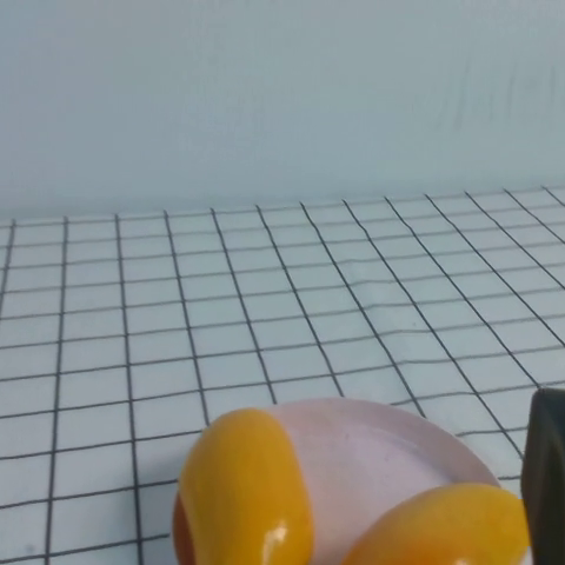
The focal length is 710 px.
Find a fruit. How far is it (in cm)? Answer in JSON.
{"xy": [243, 493], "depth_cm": 33.1}
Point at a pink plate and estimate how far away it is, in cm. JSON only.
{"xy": [369, 453], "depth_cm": 42.5}
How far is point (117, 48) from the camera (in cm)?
59.8
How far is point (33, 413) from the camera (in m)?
0.453
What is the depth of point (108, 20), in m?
0.585
